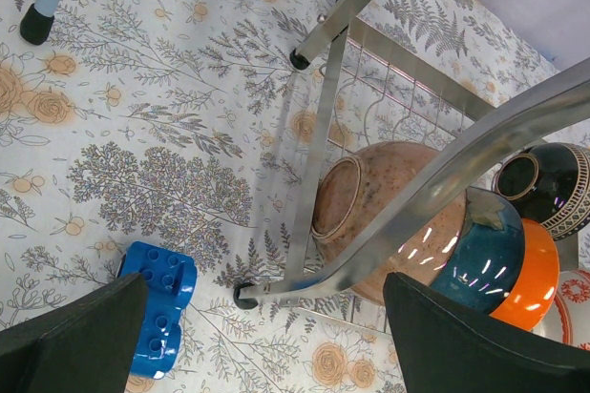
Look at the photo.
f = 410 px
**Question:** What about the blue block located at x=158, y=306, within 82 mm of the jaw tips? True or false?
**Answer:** False

